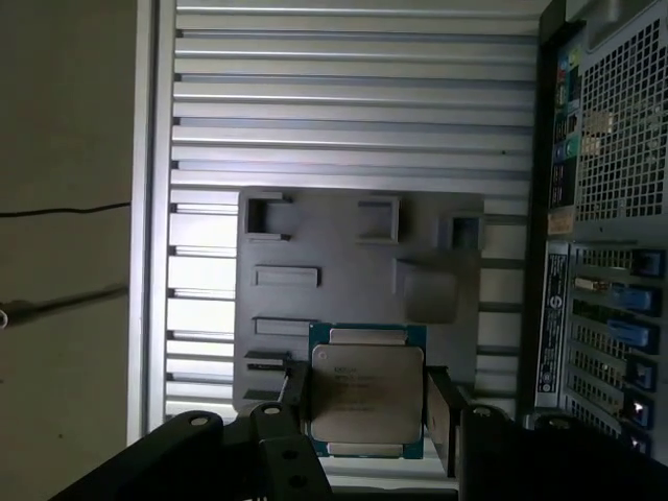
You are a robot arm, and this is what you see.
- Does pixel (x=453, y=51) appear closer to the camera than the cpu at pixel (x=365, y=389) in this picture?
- No
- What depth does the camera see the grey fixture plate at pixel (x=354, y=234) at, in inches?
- 14.4 inches
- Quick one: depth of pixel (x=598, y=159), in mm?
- 278 millimeters
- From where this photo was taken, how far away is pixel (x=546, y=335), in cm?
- 34.7 centimeters
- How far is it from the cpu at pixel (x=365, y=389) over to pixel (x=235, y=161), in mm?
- 279 millimeters
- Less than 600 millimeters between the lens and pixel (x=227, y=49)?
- Yes
